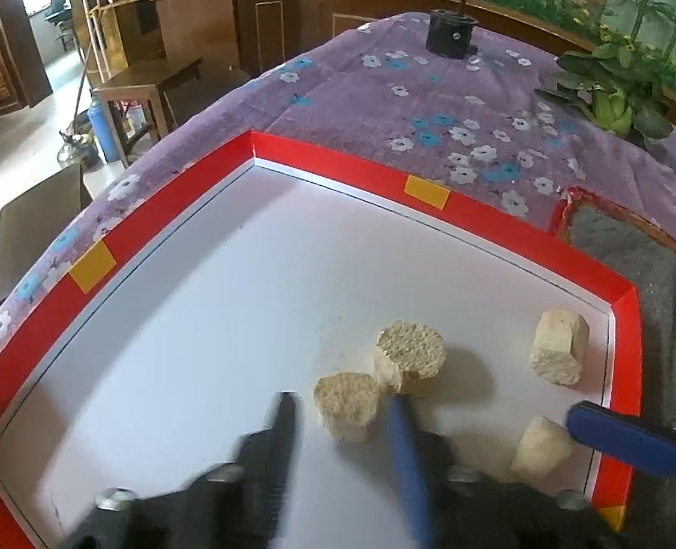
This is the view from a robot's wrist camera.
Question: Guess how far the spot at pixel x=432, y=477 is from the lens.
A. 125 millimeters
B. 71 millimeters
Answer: B.

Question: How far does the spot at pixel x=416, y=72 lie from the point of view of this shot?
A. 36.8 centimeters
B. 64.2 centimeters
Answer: A.

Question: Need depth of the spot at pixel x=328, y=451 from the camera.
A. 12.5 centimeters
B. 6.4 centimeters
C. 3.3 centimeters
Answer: A.

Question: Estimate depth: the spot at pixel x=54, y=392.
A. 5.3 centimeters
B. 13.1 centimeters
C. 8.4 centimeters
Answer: B.

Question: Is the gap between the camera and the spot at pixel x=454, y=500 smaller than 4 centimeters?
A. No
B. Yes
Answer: A.

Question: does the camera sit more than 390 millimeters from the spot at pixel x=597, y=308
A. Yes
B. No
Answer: B.

